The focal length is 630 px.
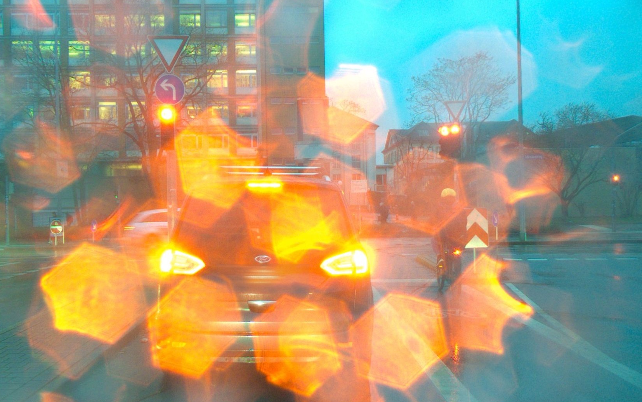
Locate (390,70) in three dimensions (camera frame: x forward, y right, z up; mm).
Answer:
(15735, 1734, 3119)

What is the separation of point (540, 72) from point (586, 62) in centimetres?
83

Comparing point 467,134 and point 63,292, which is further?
point 63,292

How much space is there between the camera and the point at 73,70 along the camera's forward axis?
11968 mm

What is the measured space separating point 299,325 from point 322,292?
28cm

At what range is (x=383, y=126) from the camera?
625 inches

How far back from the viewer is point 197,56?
12517 millimetres

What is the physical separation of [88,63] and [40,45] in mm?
886

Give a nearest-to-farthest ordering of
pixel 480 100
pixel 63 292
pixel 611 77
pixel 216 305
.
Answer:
pixel 216 305 → pixel 611 77 → pixel 480 100 → pixel 63 292

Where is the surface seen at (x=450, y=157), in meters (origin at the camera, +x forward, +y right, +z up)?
(12.60, 2.58, 0.83)

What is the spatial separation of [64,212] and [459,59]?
21.8m

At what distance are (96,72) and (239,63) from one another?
2.79 meters

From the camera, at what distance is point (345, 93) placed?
52.2 ft

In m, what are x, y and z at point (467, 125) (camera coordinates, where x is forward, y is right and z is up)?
(12.48, 2.90, 1.42)

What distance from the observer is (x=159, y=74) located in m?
12.4

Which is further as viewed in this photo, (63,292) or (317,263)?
(63,292)

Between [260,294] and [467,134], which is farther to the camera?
[467,134]

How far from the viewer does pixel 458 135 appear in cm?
1259

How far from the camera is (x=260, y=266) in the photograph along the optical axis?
4.68 m

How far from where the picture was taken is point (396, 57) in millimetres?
15612

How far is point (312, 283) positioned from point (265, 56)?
877cm

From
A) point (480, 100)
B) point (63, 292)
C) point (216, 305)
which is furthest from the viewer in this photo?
point (63, 292)

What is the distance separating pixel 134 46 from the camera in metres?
12.3
